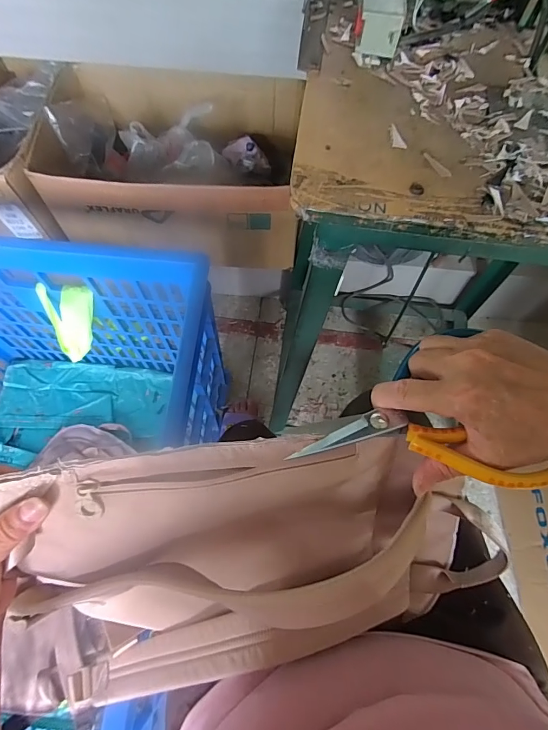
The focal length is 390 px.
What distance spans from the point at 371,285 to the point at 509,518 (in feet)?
2.136

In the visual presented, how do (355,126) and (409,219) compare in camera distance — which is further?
(355,126)

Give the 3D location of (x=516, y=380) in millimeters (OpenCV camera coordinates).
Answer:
(139, 9, 226)

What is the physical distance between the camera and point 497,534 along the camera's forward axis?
320 mm

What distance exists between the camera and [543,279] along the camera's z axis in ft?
2.998

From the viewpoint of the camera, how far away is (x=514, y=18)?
1.480 feet

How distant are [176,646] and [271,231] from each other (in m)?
0.721

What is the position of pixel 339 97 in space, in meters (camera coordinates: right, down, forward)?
(0.066, -0.268, 0.395)

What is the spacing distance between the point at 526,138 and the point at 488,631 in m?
0.464

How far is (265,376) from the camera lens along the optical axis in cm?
108.5

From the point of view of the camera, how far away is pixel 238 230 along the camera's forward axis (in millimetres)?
829

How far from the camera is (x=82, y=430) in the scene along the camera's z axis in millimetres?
971

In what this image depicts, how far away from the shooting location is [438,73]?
411 millimetres

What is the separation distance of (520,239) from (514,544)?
806 millimetres

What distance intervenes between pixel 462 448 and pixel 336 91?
0.366 meters

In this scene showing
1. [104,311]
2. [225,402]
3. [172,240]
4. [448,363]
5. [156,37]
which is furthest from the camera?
[225,402]

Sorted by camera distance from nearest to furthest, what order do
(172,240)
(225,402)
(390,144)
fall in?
(390,144) → (172,240) → (225,402)

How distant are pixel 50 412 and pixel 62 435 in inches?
3.93

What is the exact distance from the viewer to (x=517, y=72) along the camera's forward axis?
16.45 inches

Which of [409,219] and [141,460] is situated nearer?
[141,460]

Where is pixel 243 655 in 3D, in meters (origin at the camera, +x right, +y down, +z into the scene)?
(-0.027, 0.252, 0.343)

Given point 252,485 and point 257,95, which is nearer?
point 252,485

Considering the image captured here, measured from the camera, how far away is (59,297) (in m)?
0.732
